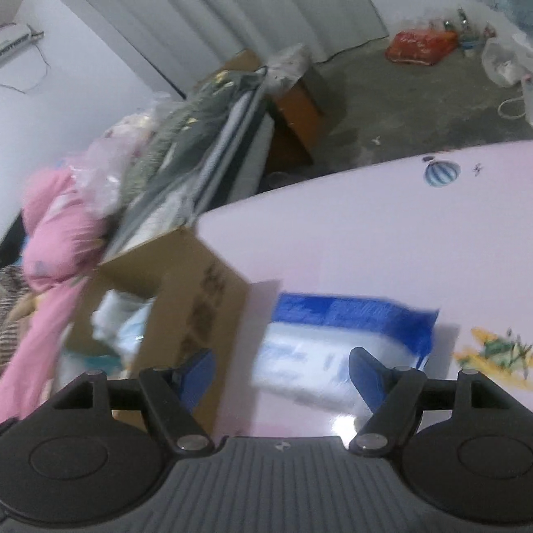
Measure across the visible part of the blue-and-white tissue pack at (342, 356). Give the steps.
Real size ≈ 7.3 cm
Endpoints: (331, 408), (355, 297)
Apparent size = √((355 − 331)² + (408 − 297)²) = 114 px
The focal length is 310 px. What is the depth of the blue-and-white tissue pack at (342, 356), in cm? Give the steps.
Distance from the camera = focal length × real size ÷ apparent size = 310 × 7.3 ÷ 114 = 19.9 cm
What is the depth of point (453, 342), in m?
0.193
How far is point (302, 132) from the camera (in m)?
1.268
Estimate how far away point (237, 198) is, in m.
0.776
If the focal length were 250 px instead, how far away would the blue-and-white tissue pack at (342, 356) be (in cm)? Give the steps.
Distance from the camera = focal length × real size ÷ apparent size = 250 × 7.3 ÷ 114 = 16.0 cm
